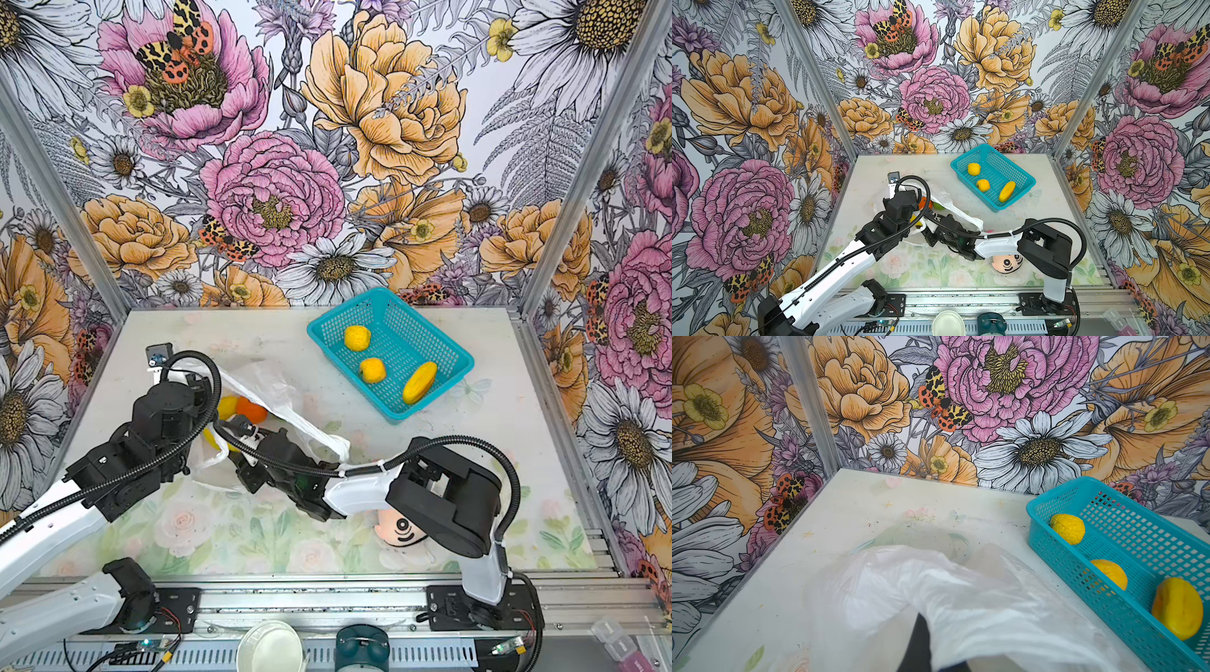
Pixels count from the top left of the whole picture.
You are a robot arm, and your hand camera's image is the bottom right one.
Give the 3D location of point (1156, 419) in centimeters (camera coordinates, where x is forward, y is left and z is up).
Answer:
(44.1, -51.9, 17.1)

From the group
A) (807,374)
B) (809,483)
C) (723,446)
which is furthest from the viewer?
(809,483)

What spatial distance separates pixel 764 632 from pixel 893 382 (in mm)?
539

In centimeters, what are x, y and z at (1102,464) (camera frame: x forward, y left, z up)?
(52.8, -47.2, 8.6)

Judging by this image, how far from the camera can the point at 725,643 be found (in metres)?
0.30

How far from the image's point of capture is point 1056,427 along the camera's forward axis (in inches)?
19.15

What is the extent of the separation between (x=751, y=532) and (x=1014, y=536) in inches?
24.04

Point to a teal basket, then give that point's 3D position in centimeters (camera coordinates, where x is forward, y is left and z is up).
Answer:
(1038,522), at (38.6, -21.3, -4.7)

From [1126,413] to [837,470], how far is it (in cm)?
82.2

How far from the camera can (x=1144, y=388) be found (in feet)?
1.34

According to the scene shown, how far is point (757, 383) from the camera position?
38.4 cm

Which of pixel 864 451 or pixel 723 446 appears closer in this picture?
pixel 723 446

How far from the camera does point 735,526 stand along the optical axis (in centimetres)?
38.2

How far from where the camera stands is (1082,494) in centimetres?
50.5

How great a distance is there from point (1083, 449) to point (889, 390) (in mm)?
534

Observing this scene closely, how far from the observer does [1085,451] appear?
0.51m

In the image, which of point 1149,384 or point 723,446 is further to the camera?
point 1149,384

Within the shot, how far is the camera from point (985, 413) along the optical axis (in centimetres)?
49.1
